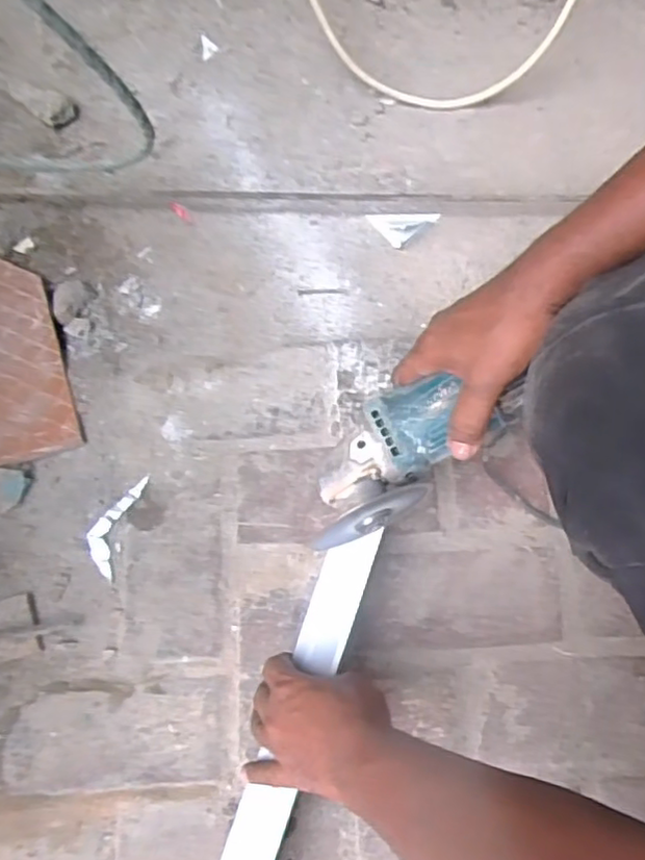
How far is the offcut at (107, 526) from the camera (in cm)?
63.8
